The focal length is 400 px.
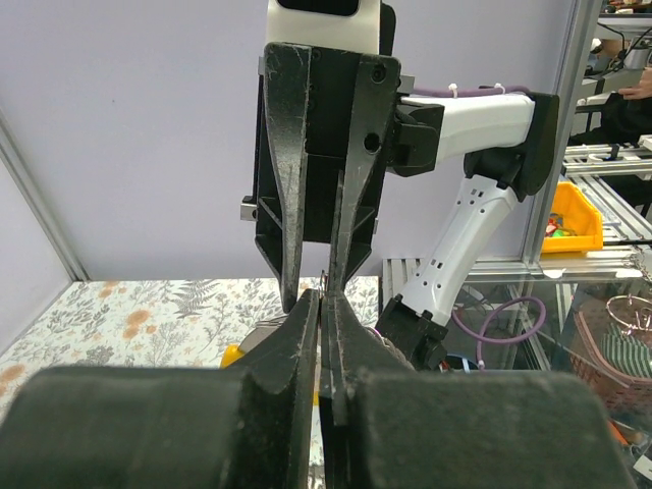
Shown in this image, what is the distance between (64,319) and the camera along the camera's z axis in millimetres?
805

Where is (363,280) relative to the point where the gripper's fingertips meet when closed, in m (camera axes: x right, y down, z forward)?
(0.074, 0.044, 0.661)

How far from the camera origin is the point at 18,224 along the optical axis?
2.651ft

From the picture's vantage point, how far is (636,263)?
768 mm

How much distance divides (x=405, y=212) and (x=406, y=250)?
0.091 metres

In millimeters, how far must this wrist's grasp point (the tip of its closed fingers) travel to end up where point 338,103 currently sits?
99

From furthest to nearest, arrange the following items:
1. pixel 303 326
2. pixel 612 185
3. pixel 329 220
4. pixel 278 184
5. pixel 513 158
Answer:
pixel 612 185
pixel 513 158
pixel 329 220
pixel 278 184
pixel 303 326

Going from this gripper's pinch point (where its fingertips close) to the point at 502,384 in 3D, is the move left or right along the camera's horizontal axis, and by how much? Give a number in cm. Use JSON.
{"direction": "right", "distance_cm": 1.8}

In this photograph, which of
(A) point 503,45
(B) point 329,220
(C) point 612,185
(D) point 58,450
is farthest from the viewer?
(C) point 612,185

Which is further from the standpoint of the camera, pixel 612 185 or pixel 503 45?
pixel 612 185

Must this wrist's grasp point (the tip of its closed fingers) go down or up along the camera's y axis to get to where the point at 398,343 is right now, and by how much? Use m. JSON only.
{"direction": "down", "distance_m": 0.101}

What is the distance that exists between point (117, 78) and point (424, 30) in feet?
1.740

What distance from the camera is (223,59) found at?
659 mm

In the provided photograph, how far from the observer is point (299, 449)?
0.061 metres

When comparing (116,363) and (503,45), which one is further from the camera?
(116,363)

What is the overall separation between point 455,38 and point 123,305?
79.8 centimetres

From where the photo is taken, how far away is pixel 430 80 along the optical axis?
647mm

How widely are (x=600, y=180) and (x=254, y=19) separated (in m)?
0.977

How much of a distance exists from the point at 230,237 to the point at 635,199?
1.196m

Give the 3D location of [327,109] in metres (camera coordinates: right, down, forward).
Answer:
(-0.001, -0.069, 0.193)

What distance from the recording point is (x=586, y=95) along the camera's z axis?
73.8 centimetres

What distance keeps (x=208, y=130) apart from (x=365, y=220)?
1.993 feet

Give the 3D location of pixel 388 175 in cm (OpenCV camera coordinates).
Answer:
(11.4, -14.1, 75.4)

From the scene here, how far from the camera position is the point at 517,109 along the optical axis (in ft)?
1.403

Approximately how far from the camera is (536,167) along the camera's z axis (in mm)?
476

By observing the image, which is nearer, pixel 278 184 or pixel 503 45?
pixel 278 184

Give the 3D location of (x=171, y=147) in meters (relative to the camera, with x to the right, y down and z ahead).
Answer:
(-0.302, -0.198, 0.757)
